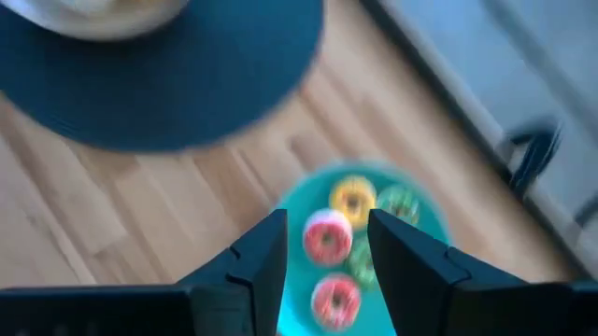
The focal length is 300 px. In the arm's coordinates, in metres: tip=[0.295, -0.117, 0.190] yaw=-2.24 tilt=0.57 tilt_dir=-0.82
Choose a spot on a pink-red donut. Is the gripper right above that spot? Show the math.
Pink-red donut: pixel (326, 237)
Going straight down, the gripper lands at: (295, 227)
Gap right in the image ≈ 0.028 m
Gap up in the image ≈ -0.008 m
Image right, in the arm's axes = (cos(yaw), sin(yaw)) = (cos(-2.24), sin(-2.24)) = (-0.620, -0.784)
Image up, in the arm's axes = (-sin(yaw), cos(yaw)) = (0.784, -0.620)
Move = gap right × image right + gap up × image up = 0.028 × (-0.620, -0.784) + (-0.008) × (0.784, -0.620) = (-0.024, -0.017) m
New position = tip + move = (0.295, -0.117) + (-0.024, -0.017) = (0.271, -0.134) m
Length of the move = √((-0.024)² + (-0.017)²) = 0.029 m
Lined up (within 0.02 m)? 0.029 ≥ 0.02, so no
